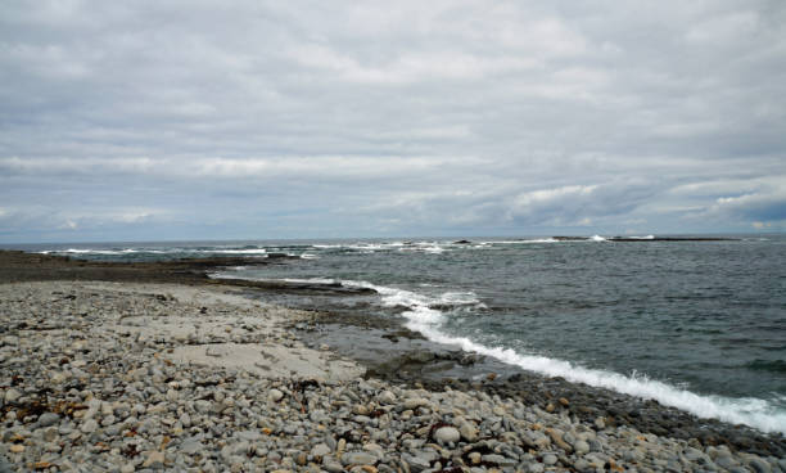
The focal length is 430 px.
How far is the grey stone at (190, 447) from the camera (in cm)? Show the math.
Edge pixels: (180, 446), (203, 446)
Physical span ≈ 27.2 cm
Span in pixels = 203 − 180 = 23 px
Distance from the camera = focal length × physical span / span in pixels = 430 × 27.2 / 23 = 508.5 cm
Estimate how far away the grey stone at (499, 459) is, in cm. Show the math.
Edge pixels: (482, 457), (517, 462)
Physical span ≈ 41.3 cm
Span in pixels = √((517 − 482)² + (462 − 457)²) = 35 px
Distance from the camera = focal length × physical span / span in pixels = 430 × 41.3 / 35 = 507.4 cm
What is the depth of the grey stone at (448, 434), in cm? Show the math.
Edge pixels: (433, 435), (460, 435)
Physical span ≈ 35.1 cm
Span in pixels = 460 − 433 = 27 px
Distance from the camera = focal length × physical span / span in pixels = 430 × 35.1 / 27 = 559.0 cm
